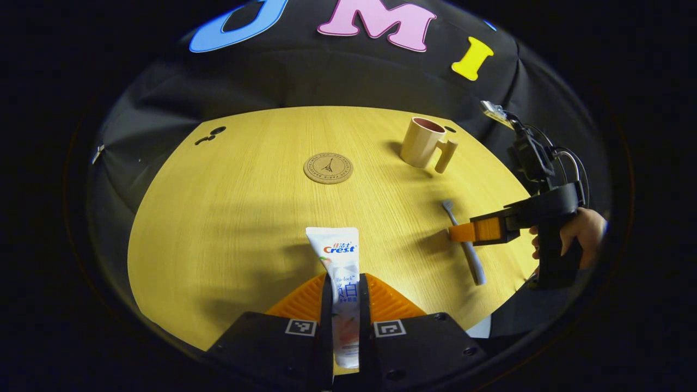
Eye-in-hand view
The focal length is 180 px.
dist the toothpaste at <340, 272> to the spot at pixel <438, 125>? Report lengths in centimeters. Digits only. 37.5
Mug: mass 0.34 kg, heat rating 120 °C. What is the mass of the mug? The mug's mass is 0.34 kg.
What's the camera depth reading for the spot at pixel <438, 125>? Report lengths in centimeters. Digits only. 31.3
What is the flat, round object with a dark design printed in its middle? It is a coaster.
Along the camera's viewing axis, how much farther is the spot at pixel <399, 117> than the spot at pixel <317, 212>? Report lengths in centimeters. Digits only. 28.0
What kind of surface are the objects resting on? They are on a light wooden table.
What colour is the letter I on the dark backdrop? Yellow
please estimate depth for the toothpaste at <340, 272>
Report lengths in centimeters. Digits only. 12.5
